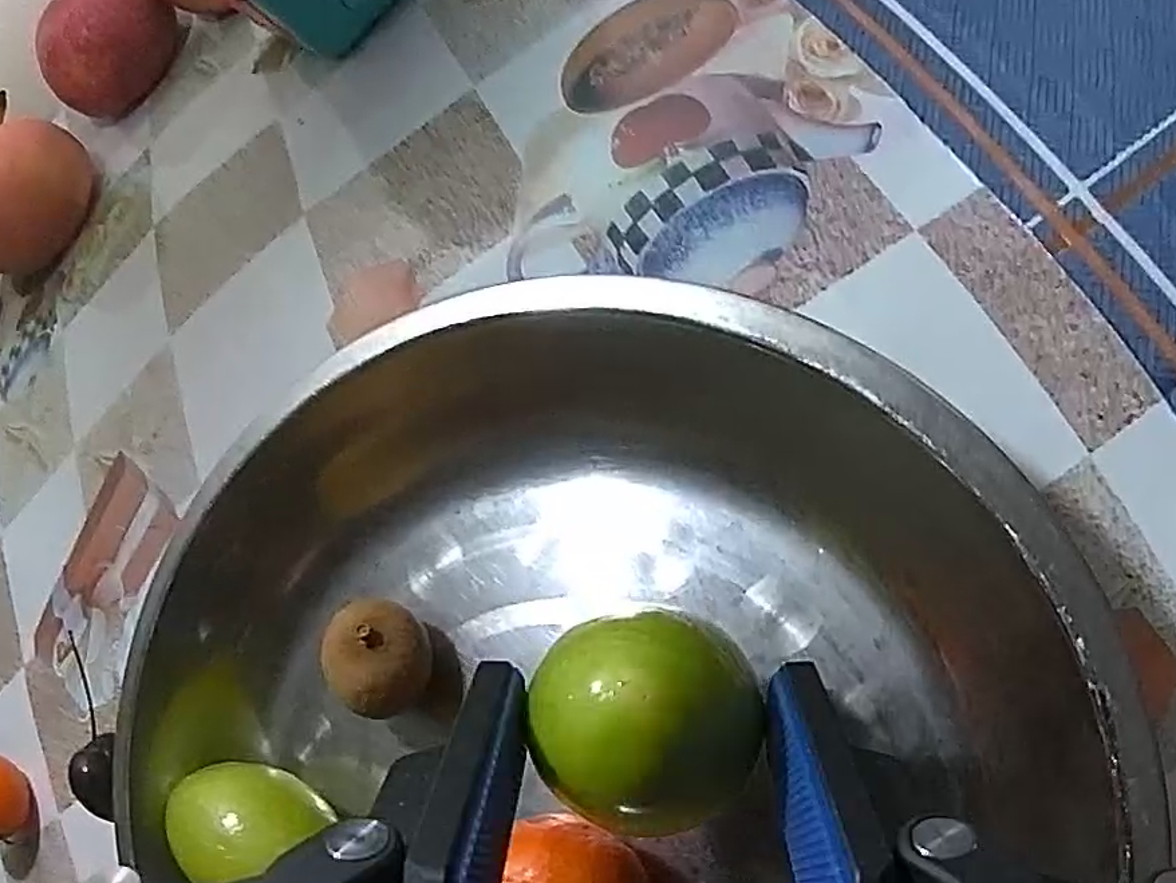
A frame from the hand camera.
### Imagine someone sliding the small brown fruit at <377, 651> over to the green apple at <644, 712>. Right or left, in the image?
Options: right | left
right

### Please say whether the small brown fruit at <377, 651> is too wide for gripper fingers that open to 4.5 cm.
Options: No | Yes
No

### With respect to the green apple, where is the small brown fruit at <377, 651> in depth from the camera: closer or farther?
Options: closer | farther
farther

